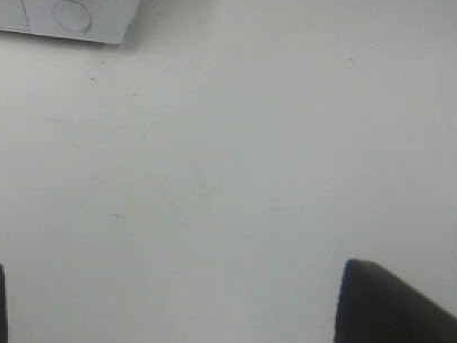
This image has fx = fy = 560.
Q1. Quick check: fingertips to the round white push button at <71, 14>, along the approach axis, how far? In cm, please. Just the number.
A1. 44.1

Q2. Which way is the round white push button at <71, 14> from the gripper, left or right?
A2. left

